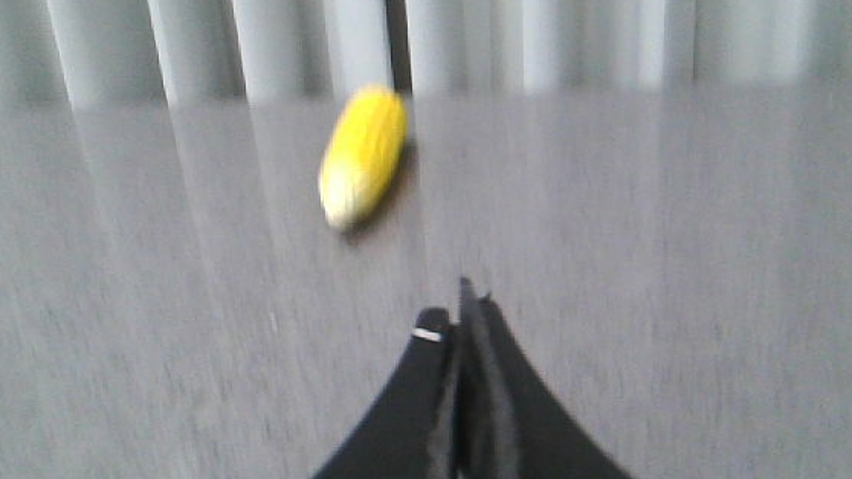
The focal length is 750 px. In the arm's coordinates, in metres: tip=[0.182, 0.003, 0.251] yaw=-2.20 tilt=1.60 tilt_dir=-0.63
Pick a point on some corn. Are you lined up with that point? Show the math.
Corn: at (364, 150)
Spot straight below the gripper: below the image
Offset right in the image ≈ -0.072 m
Offset up in the image ≈ 0.381 m
Image right, in the arm's axes = (cos(yaw), sin(yaw)) = (cos(-2.20), sin(-2.20)) = (-0.589, -0.808)
Image up, in the arm's axes = (-sin(yaw), cos(yaw)) = (0.808, -0.589)
Move = offset right × image right + offset up × image up = -0.072 × (-0.589, -0.808) + 0.381 × (0.808, -0.589) = (0.350, -0.166) m
Target = tip + move = (0.182, 0.003) + (0.350, -0.166) = (0.532, -0.163) m
Length of the move = √(0.350² + (-0.166)²) = 0.387 m
Lined up (within 0.02 m)? 0.387 ≥ 0.02, so no
